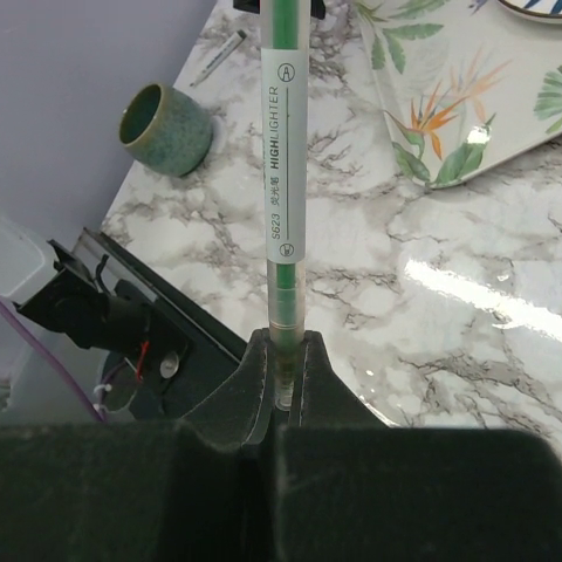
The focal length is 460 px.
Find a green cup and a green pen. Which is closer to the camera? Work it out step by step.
Green cup: pixel (165, 128), depth ≈ 54.3 cm
Green pen: pixel (286, 18), depth ≈ 8.9 cm
Compare the depths: 8.9 < 54.3
Closer: green pen
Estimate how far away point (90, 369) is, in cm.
61.4
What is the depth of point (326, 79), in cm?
50.4
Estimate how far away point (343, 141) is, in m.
0.458
